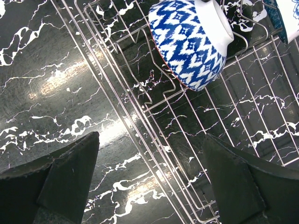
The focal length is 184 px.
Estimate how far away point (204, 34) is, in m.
0.175
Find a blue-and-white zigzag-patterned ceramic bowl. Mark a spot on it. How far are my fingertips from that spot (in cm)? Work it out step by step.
Where the fingertips would meet: pixel (149, 137), depth ~ 14.9 cm
Blue-and-white zigzag-patterned ceramic bowl: pixel (187, 42), depth ~ 17.4 cm
Forward = object depth - fingertip depth = 17.4 - 14.9 = 2.5 cm
Right of the fingertips ~ 3.6 cm
Down from the fingertips ~ -8.8 cm
Straight-line distance = sqrt(forward**2 + right**2 + down**2) = sqrt(2.5**2 + 3.6**2 + (-8.8)**2) = 9.8 cm
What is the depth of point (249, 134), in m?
0.315
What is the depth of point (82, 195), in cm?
11.6
